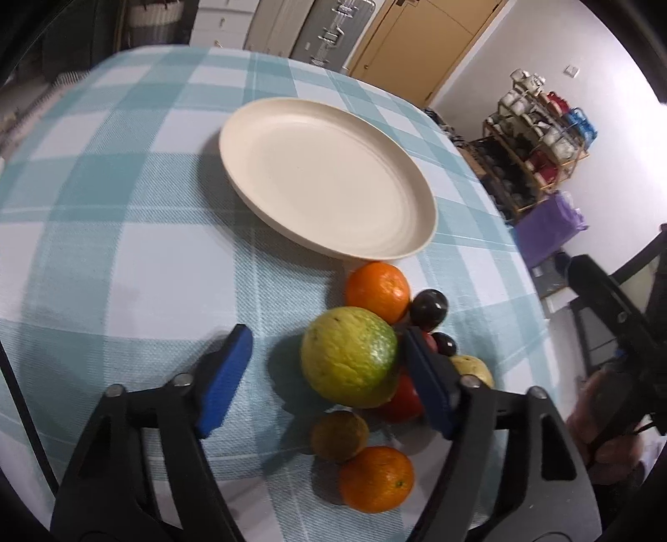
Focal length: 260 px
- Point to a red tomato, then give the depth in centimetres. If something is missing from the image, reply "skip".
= (402, 397), 12.2 centimetres
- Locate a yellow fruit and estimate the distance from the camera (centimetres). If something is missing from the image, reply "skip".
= (473, 367), 12.5 centimetres
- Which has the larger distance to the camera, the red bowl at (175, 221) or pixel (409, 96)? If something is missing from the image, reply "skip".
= skip
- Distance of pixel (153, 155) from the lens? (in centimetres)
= 16.5
